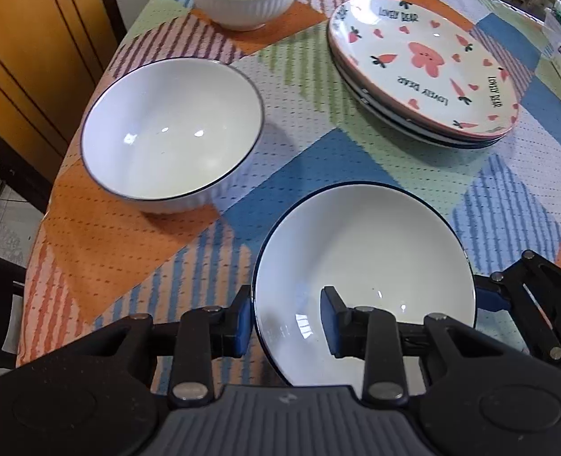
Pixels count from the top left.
Prompt: Checking: how far is point (552, 115) from my camera right now? Roughly is fine. Use a full sentence.
Response: In this image, the depth of point (552, 115) is roughly 322 millimetres.

Prompt: Judge whether point (303, 240) lies more than 80 millimetres away from the camera. Reply YES or NO.
Response: YES

Prompt: point (65, 176) further than 100 millimetres from cam
Reply YES or NO.
Response: YES

